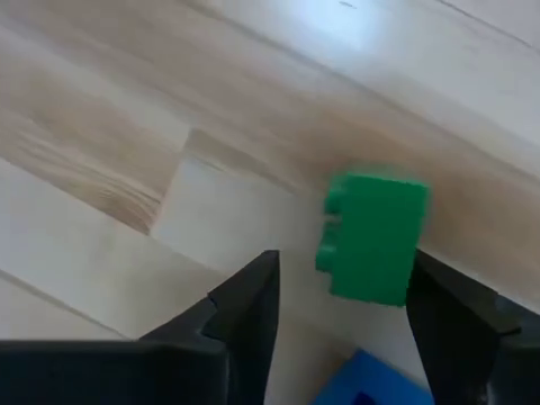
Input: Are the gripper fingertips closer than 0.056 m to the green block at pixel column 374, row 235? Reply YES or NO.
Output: YES.
